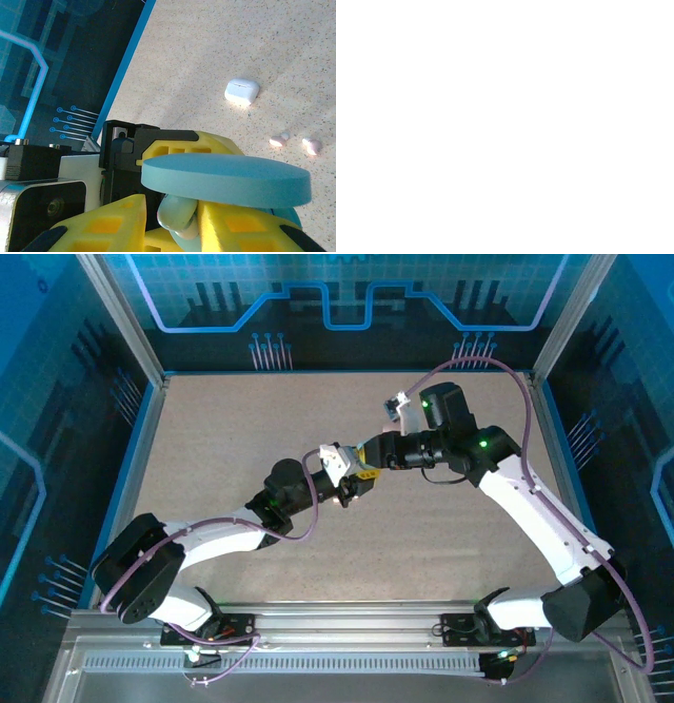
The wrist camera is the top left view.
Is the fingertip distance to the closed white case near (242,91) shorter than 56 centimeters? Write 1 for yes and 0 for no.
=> 1
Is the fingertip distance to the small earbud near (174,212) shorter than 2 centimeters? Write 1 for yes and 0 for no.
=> 1
